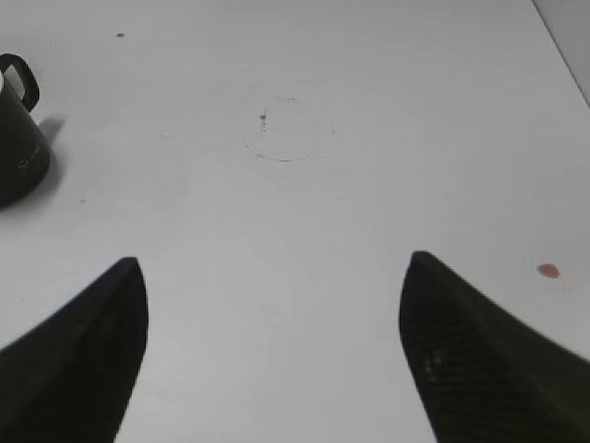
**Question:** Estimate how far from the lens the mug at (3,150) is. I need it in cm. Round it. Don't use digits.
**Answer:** Thirty-six centimetres.

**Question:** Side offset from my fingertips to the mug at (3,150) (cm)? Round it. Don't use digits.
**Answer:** Left: nineteen centimetres.

